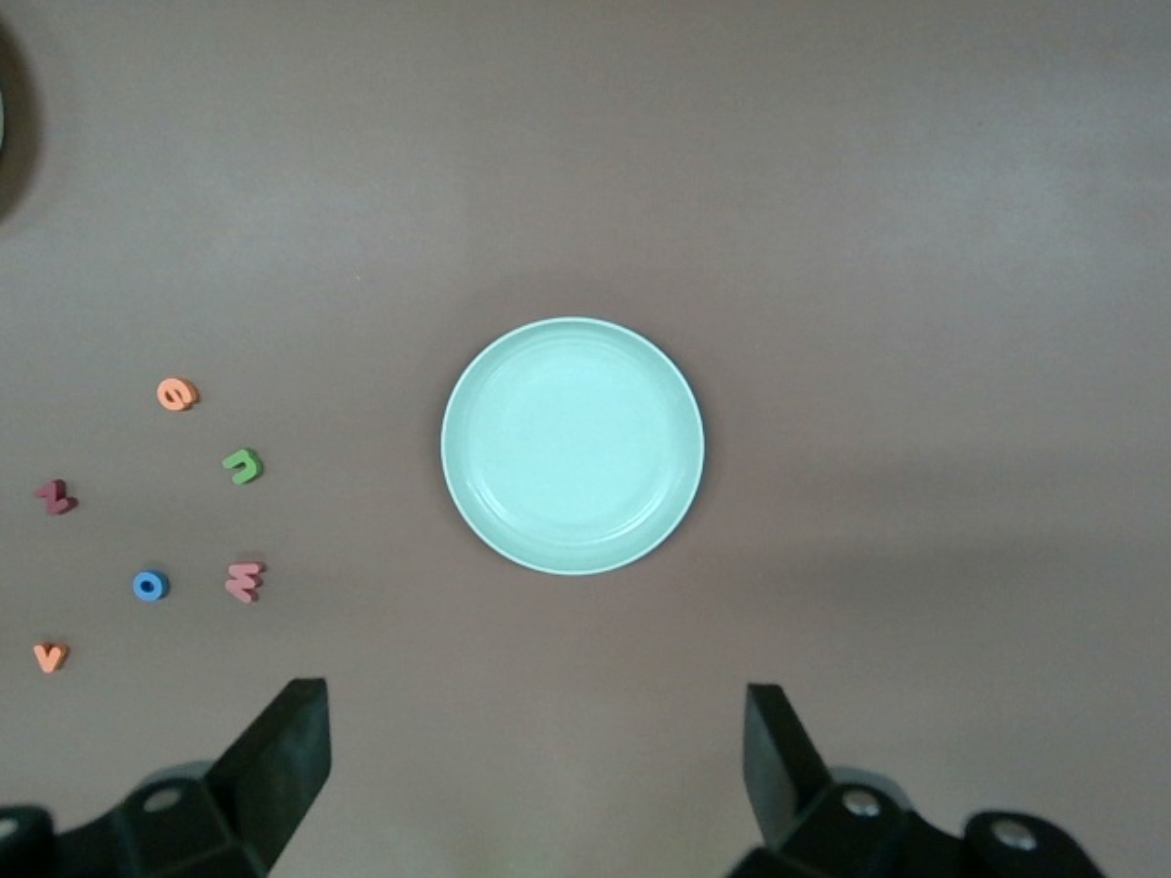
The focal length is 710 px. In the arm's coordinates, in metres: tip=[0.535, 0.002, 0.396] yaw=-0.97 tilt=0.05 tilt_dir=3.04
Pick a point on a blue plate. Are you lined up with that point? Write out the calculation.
Blue plate: pixel (571, 449)
Where the gripper would land: (588, 439)
Error right in the picture ≈ -0.013 m
Error up in the picture ≈ -0.008 m
Picture right, in the arm's axes = (cos(yaw), sin(yaw)) = (cos(-0.97), sin(-0.97)) = (0.565, -0.825)
Picture up, in the arm's axes = (-sin(yaw), cos(yaw)) = (0.825, 0.565)
Move = error right · picture right + error up · picture up = -0.013 · (0.565, -0.825) + (-0.008) · (0.825, 0.565) = (-0.014, 0.006) m
Goal = tip + move = (0.535, 0.002) + (-0.014, 0.006) = (0.521, 0.008) m
Distance to move = √((-0.014)² + 0.006²) = 0.015 m
Lined up (within 0.02 m)? 0.015 < 0.02, so yes
